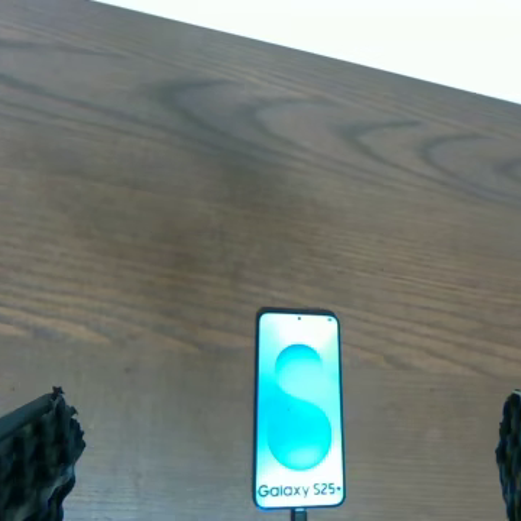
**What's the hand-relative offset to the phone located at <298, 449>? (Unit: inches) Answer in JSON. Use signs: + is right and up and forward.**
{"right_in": 0.1, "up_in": -9.3, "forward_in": 8.2}

